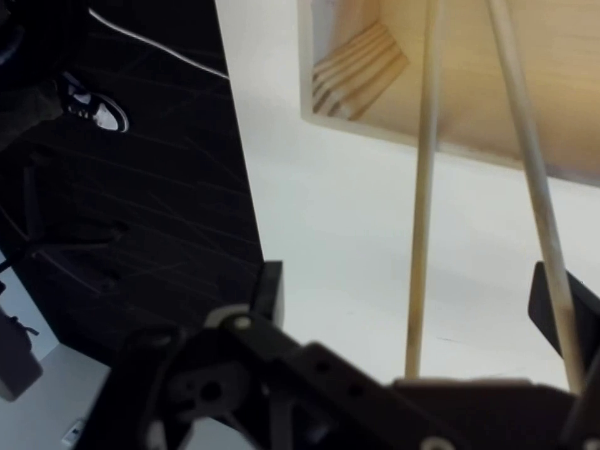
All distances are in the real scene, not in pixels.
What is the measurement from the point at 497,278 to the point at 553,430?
15.7 centimetres

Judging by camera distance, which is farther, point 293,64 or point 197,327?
point 197,327

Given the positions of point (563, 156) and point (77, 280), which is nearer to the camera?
point (563, 156)

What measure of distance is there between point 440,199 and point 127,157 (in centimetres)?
154.0

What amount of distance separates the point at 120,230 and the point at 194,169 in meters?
0.615

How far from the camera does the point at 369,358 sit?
316mm

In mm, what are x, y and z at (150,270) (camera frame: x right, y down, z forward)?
(-631, 193, 1977)

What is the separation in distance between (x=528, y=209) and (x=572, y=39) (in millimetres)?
74

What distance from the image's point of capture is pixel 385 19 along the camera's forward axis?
17.7cm

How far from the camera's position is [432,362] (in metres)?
0.288

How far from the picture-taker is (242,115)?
243mm

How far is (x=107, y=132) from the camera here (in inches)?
61.32

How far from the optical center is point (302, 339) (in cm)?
33.8

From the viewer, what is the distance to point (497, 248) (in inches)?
8.60

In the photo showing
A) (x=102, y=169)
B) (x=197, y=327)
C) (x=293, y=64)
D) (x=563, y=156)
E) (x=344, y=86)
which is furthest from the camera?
(x=197, y=327)

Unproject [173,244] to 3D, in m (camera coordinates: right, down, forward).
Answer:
(-0.484, 0.076, 1.780)

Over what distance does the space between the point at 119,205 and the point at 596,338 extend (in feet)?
6.032

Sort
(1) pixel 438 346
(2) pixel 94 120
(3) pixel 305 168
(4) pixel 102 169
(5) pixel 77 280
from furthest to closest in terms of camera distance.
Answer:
1. (5) pixel 77 280
2. (4) pixel 102 169
3. (2) pixel 94 120
4. (1) pixel 438 346
5. (3) pixel 305 168

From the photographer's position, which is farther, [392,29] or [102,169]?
[102,169]

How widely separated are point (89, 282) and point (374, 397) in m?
2.419

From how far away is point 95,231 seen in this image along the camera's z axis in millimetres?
1988

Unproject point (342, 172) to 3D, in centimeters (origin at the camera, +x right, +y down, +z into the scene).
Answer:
(2.2, -2.7, 23.4)

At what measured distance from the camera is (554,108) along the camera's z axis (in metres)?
0.144
